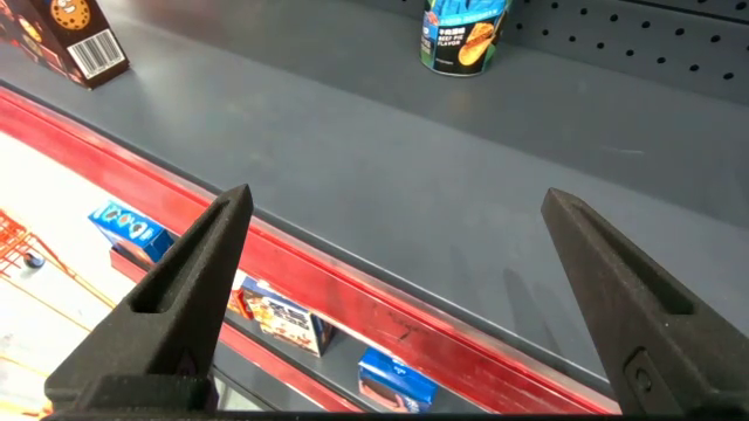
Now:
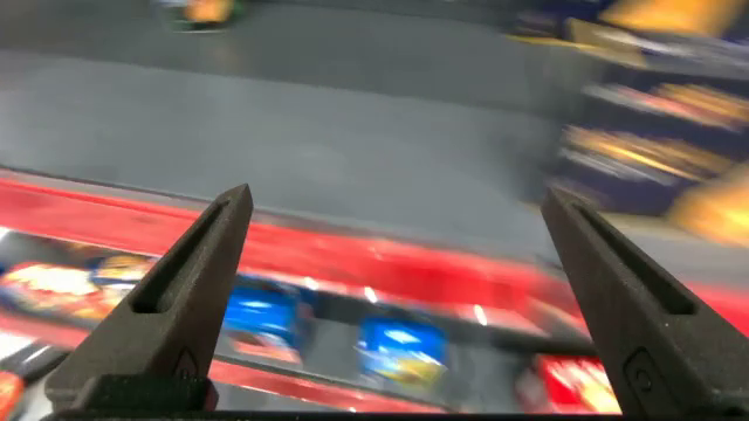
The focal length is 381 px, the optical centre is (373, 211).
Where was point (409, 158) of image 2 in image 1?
hidden
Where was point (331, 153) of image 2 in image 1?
[564, 307]
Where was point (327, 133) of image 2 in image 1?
[555, 272]
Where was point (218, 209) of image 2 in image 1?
on the gripper
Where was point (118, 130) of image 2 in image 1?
[304, 203]
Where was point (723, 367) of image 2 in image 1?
on the gripper
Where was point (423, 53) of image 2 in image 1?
[670, 169]
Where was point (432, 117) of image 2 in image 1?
[696, 279]
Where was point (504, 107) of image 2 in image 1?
out of view
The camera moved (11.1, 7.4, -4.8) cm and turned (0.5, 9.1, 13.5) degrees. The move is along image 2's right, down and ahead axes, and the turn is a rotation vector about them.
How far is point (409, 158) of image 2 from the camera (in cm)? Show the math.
Match in image 1: hidden, so can't triangulate
Estimated depth ≈ 26.8 cm
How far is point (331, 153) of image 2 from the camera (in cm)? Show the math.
Match in image 1: (564, 307)
Lens distortion: small
Corrected for the turn = (564, 307) rotated by (-0.5, -9.1, -13.5) degrees = (510, 267)
Parallax in x = 510 - 331 = 179 px
Pixels from centre = 510 - 373 = 137 px
Depth = (focal length * move right - pixels from centre * move ahead) / parallax = (381 * 11.1 - 137 * (-4.8)) / 179 = (4229.1 - (-657.6)) / 179 = 4886.7 / 179 = 27.3 cm
